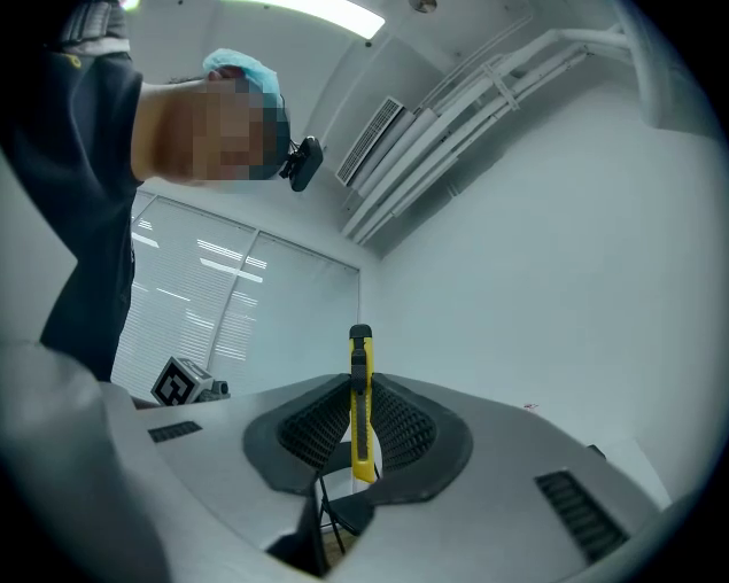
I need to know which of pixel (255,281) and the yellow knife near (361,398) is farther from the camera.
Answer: Pixel (255,281)
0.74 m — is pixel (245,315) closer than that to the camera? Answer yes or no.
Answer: No
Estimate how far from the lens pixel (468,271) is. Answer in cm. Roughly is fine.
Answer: 112 cm
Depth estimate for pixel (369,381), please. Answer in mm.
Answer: 107 mm
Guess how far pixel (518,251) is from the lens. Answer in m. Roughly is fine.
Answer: 0.84 m
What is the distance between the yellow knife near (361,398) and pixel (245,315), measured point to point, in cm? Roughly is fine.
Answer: 132 cm
